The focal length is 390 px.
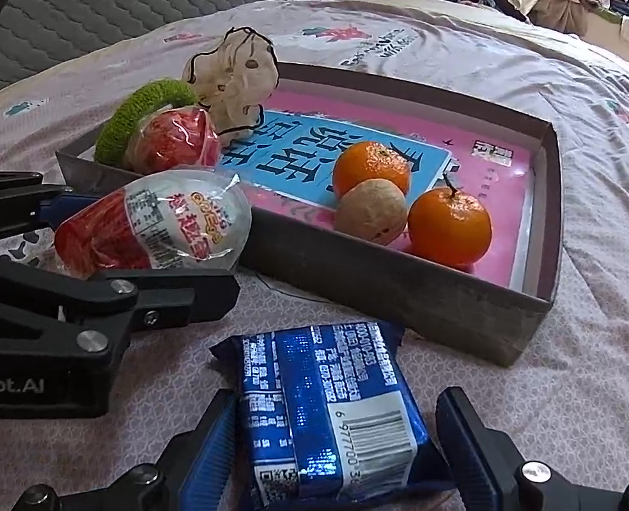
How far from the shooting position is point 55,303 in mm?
85

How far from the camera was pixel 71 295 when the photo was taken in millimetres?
86

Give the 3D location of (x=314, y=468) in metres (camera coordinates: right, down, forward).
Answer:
(-0.001, 0.053, 0.088)

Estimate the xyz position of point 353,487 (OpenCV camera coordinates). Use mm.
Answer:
(9, 59, 87)

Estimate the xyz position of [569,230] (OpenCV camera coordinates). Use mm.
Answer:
(156, -19, 205)

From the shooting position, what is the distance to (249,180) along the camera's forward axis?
0.231 meters

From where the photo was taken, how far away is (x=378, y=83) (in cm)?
32.5

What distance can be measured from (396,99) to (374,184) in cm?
19.0

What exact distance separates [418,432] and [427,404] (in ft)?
0.108

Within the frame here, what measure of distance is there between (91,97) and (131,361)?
0.411 m

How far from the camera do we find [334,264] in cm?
15.2

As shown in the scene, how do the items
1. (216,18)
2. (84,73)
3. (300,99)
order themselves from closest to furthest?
(300,99) → (84,73) → (216,18)

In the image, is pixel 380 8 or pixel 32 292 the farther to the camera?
pixel 380 8

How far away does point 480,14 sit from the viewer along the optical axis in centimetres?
111.1

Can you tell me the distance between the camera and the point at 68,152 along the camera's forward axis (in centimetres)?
23.5

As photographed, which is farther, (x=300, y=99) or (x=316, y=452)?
(x=300, y=99)

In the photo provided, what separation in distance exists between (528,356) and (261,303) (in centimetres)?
11.3

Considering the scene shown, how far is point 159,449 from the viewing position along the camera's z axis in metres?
0.110

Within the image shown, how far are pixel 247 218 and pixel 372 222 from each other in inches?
2.05

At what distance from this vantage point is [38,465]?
102 millimetres

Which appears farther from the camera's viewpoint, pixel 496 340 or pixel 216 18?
pixel 216 18

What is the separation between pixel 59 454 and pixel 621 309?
10.02 inches

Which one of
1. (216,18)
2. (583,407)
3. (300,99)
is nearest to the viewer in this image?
(583,407)
